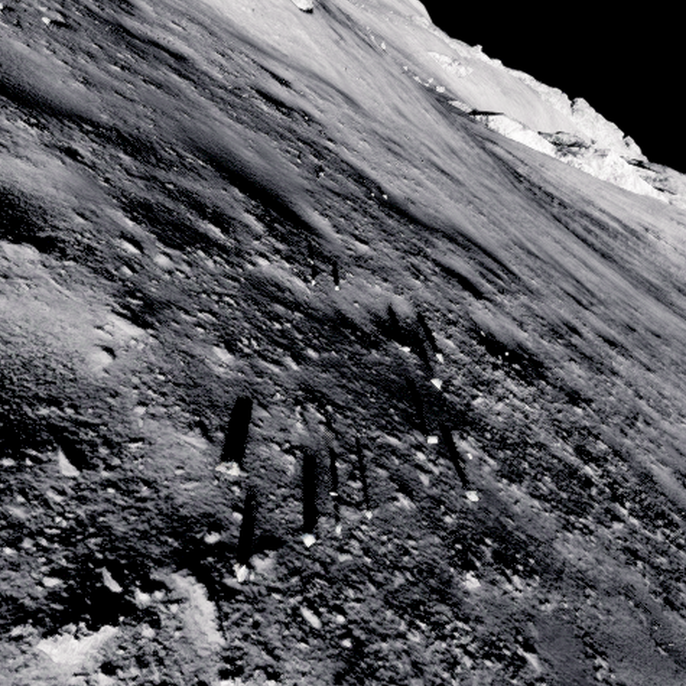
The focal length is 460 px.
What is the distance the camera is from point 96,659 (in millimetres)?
889

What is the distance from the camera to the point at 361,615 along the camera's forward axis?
51.6 inches

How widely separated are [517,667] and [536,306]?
4.96 meters

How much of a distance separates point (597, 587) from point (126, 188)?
9.79ft

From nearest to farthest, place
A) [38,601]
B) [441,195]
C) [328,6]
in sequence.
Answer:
[38,601]
[441,195]
[328,6]

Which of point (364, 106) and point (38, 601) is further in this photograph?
point (364, 106)

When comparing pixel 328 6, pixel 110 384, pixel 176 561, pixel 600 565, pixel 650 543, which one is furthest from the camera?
pixel 328 6

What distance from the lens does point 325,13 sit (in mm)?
11364

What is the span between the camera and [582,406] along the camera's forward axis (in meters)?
4.28

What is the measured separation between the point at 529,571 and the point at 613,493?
5.64 feet

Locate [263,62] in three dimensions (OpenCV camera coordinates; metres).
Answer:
(-1.16, -4.04, 6.51)

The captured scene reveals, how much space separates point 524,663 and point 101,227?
2263 mm

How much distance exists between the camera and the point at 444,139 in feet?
37.4

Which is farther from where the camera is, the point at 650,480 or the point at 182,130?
the point at 650,480

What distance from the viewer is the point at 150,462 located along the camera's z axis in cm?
124

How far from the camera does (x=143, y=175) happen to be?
8.07ft

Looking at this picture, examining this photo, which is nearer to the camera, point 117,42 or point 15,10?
point 15,10

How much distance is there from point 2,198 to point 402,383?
6.68ft

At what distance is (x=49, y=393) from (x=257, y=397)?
70 centimetres

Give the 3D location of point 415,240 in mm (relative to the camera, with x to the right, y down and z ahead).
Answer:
(714, -1050, 4772)

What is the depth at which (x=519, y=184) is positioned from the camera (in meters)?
15.2

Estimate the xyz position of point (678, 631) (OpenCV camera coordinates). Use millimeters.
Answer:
(1632, 1417, 2446)

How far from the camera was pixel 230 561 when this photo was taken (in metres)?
1.17
